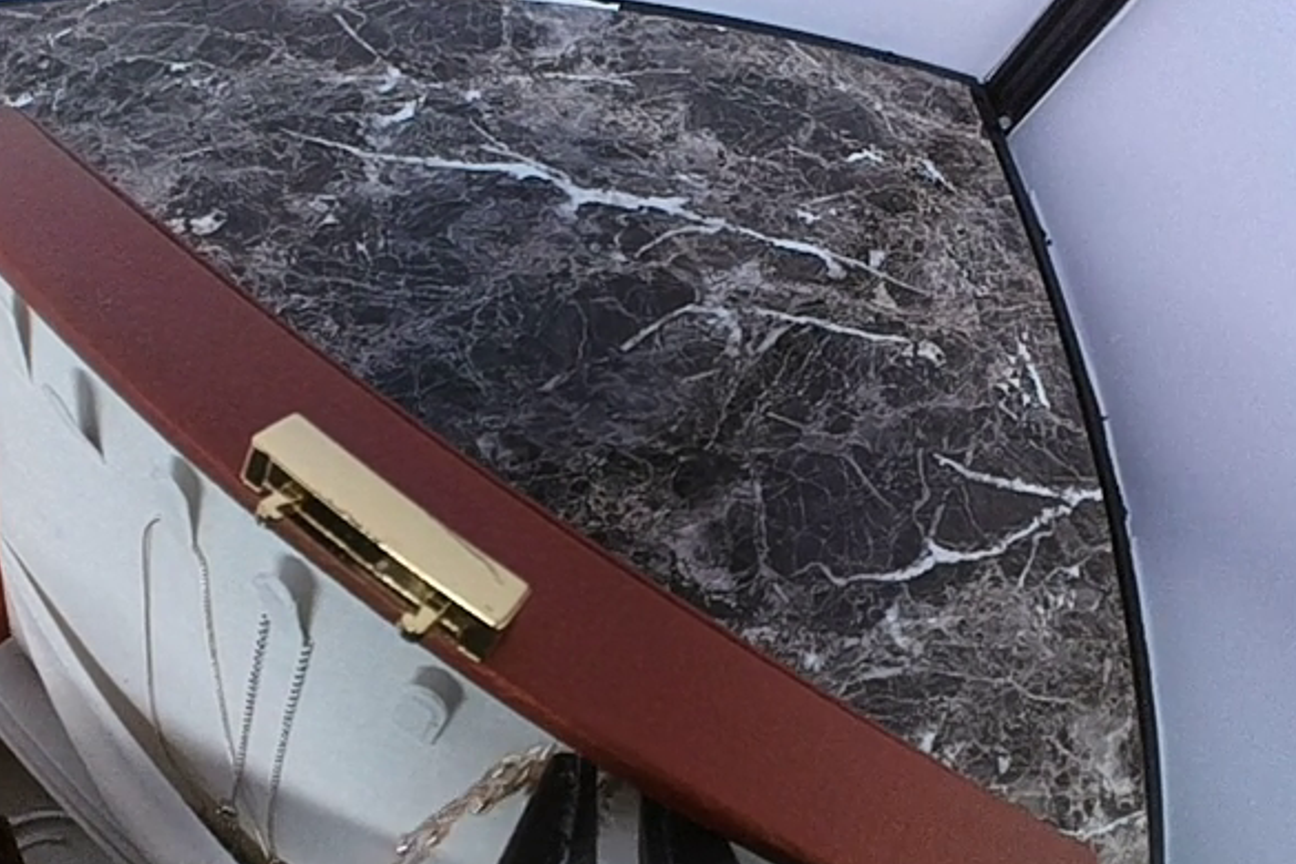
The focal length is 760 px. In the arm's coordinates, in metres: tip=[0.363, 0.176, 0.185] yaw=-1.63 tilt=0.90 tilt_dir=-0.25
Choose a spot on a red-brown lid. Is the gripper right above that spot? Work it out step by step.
Red-brown lid: at (659, 687)
Where the gripper would land: (617, 784)
Gap right in the image ~ -0.001 m
Gap up in the image ~ 0.013 m
Image right, in the arm's axes = (cos(yaw), sin(yaw)) = (cos(-1.63), sin(-1.63)) = (-0.059, -0.998)
Image up, in the arm's axes = (-sin(yaw), cos(yaw)) = (0.998, -0.059)
Move = gap right * image right + gap up * image up = -0.001 * (-0.059, -0.998) + 0.013 * (0.998, -0.059) = (0.013, 0.000) m
New position = tip + move = (0.363, 0.176) + (0.013, 0.000) = (0.376, 0.176) m
Length of the move = sqrt(0.013**2 + 0.000**2) = 0.013 m
Lined up (within 0.02 m)? 0.013 < 0.02, so yes
